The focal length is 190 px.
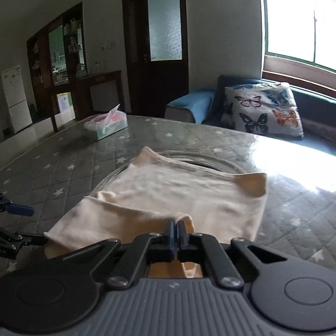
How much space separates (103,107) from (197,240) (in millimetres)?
2959

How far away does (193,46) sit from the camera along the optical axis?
5.680 ft

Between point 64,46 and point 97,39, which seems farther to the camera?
point 64,46

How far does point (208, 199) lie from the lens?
0.32m

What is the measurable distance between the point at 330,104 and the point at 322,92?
1.295ft

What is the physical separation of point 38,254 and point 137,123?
0.53 metres

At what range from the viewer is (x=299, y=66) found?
1.67 metres

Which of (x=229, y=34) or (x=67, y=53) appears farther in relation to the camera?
(x=67, y=53)

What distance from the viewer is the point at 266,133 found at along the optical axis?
50.84 inches

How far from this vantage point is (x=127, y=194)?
339mm

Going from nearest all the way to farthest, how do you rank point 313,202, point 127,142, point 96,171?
point 313,202 → point 96,171 → point 127,142

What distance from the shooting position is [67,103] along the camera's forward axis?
3.81m

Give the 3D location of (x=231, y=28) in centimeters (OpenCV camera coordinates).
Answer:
(60.0, -139.3, 144.8)

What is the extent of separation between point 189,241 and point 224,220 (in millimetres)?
196

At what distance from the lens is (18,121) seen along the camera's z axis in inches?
119.92

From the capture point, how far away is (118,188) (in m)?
0.36

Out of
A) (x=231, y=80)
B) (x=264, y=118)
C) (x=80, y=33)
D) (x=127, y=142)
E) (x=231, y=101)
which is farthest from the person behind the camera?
(x=80, y=33)

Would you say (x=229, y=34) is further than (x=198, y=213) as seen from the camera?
Yes

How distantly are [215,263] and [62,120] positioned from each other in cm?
426.3

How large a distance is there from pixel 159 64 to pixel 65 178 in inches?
88.24

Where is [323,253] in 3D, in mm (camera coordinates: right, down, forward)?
(231, 124, 194)

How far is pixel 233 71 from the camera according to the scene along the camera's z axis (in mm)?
1671

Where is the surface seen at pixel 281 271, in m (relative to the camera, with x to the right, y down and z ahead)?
(0.040, 0.036, 0.052)
